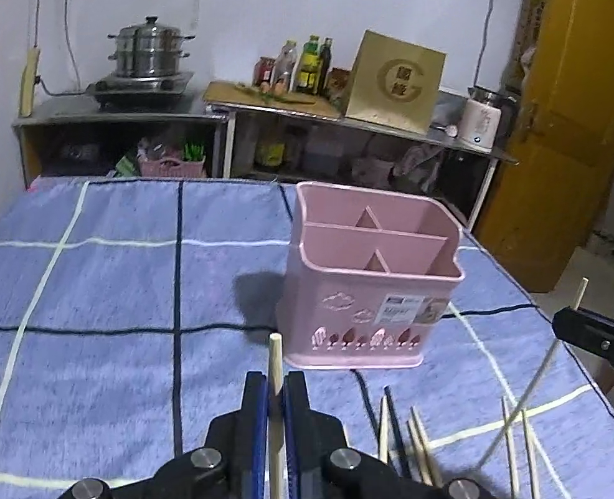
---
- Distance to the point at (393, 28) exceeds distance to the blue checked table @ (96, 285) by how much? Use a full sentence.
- From the camera, the point at (393, 28) is more distant than the blue checked table @ (96, 285) by 108.4 cm.
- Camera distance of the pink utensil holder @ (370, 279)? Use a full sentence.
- The pink utensil holder @ (370, 279) is at a depth of 29.5 cm.
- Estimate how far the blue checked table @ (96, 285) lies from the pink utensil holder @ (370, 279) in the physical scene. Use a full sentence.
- The distance of the pink utensil holder @ (370, 279) from the blue checked table @ (96, 285) is about 28.4 cm.
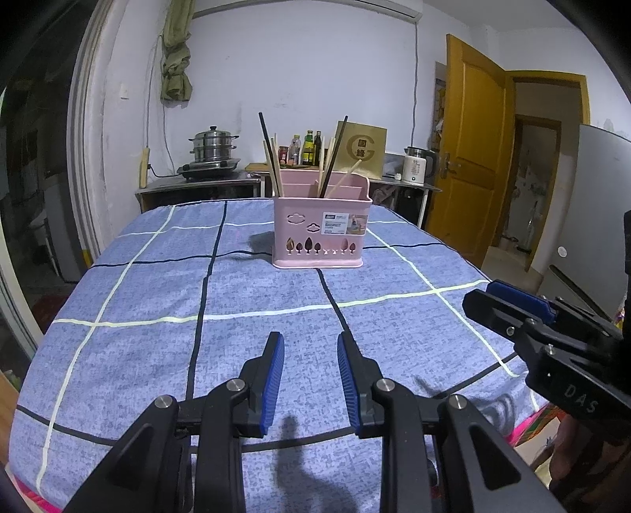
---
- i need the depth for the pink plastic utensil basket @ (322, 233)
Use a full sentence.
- Seen from the camera, the pink plastic utensil basket @ (322, 233) lies at a depth of 35.4 cm.
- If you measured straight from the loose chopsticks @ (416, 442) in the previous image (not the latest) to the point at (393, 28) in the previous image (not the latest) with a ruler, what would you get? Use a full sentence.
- Between the loose chopsticks @ (416, 442) in the previous image (not the latest) and the point at (393, 28) in the previous image (not the latest), the distance is 165.3 cm.
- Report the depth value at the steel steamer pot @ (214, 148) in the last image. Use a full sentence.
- Measured from the camera, the steel steamer pot @ (214, 148) in the last image is 116.9 cm away.
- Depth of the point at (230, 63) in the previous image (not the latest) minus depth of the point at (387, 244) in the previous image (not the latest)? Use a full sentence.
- The point at (230, 63) in the previous image (not the latest) sits deeper in the scene than the point at (387, 244) in the previous image (not the latest), by 111.1 cm.
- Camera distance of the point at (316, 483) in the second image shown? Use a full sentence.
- The distance from the camera to the point at (316, 483) in the second image shown is 12.1 cm.
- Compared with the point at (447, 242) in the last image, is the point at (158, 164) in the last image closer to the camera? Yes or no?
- Yes
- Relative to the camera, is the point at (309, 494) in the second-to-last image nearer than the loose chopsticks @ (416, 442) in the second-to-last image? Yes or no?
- Yes
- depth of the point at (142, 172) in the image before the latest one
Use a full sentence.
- The z-distance from the camera to the point at (142, 172) in the image before the latest one is 118.0 cm.
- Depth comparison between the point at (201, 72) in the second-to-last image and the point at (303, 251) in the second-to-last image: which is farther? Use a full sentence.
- Of the point at (201, 72) in the second-to-last image and the point at (303, 251) in the second-to-last image, the more remote from the camera is the point at (201, 72) in the second-to-last image.
